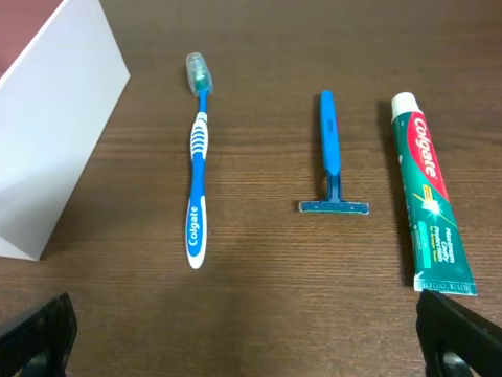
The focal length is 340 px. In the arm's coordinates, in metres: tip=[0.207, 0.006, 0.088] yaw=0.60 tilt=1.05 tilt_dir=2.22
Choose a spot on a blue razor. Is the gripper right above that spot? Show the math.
Blue razor: pixel (329, 157)
Where the gripper would land: (253, 365)
Gap right in the picture ≈ 0.054 m
Gap up in the picture ≈ 0.124 m
Picture right, in the arm's axes = (cos(yaw), sin(yaw)) = (cos(0.60), sin(0.60)) = (0.825, 0.565)
Picture up, in the arm's axes = (-sin(yaw), cos(yaw)) = (-0.565, 0.825)
Move = gap right × picture right + gap up × picture up = 0.054 × (0.825, 0.565) + 0.124 × (-0.565, 0.825) = (-0.026, 0.133) m
New position = tip + move = (0.207, 0.006) + (-0.026, 0.133) = (0.181, 0.139) m
Length of the move = √((-0.026)² + 0.133²) = 0.136 m
Lined up (within 0.02 m)? 0.136 ≥ 0.02, so no
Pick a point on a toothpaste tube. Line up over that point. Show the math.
Toothpaste tube: pixel (431, 194)
Where the gripper would land: (253, 365)
Gap right in the picture ≈ 0.111 m
Gap up in the picture ≈ 0.091 m
Picture right, in the arm's axes = (cos(yaw), sin(yaw)) = (cos(0.60), sin(0.60)) = (0.825, 0.565)
Picture up, in the arm's axes = (-sin(yaw), cos(yaw)) = (-0.565, 0.825)
Move = gap right × picture right + gap up × picture up = 0.111 × (0.825, 0.565) + 0.091 × (-0.565, 0.825) = (0.040, 0.138) m
New position = tip + move = (0.207, 0.006) + (0.040, 0.138) = (0.247, 0.144) m
Length of the move = √(0.040² + 0.138²) = 0.144 m
Lined up before moving (within 0.02 m)? 0.144 ≥ 0.02, so no
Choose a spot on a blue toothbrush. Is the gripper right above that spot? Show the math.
Blue toothbrush: pixel (198, 157)
Where the gripper would land: (253, 365)
Gap right in the picture ≈ -0.037 m
Gap up in the picture ≈ 0.133 m
Picture right, in the arm's axes = (cos(yaw), sin(yaw)) = (cos(0.60), sin(0.60)) = (0.825, 0.565)
Picture up, in the arm's axes = (-sin(yaw), cos(yaw)) = (-0.565, 0.825)
Move = gap right × picture right + gap up × picture up = -0.037 × (0.825, 0.565) + 0.133 × (-0.565, 0.825) = (-0.106, 0.089) m
New position = tip + move = (0.207, 0.006) + (-0.106, 0.089) = (0.101, 0.095) m
Length of the move = √((-0.106)² + 0.089²) = 0.138 m
Lined up (within 0.02 m)? 0.138 ≥ 0.02, so no
